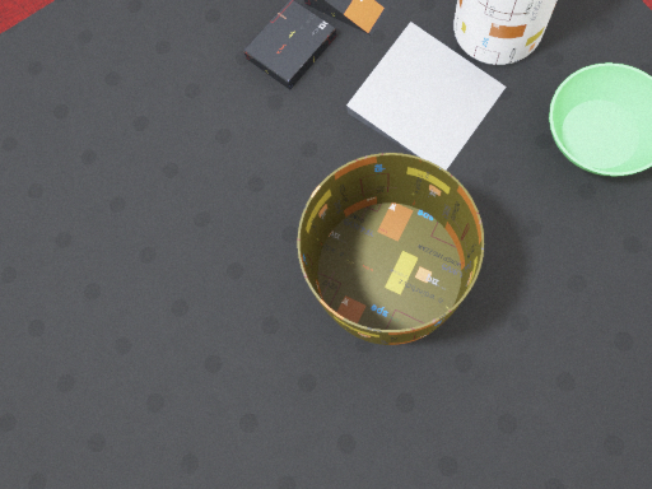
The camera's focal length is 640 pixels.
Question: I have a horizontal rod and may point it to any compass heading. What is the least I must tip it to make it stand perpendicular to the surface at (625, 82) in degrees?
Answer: 25

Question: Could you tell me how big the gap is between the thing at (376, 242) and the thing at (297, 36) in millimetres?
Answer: 109

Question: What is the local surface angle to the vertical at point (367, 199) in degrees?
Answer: 3

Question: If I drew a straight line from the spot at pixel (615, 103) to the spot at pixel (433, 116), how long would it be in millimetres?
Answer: 128

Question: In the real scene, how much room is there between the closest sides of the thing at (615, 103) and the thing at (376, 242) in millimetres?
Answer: 86

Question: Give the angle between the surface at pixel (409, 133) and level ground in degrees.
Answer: 9

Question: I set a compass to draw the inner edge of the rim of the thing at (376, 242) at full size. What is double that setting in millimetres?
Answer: 102

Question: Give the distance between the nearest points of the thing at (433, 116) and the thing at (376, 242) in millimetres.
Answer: 33

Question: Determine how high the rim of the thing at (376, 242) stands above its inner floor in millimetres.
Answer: 84

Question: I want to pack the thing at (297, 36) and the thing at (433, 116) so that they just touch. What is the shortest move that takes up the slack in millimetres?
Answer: 44

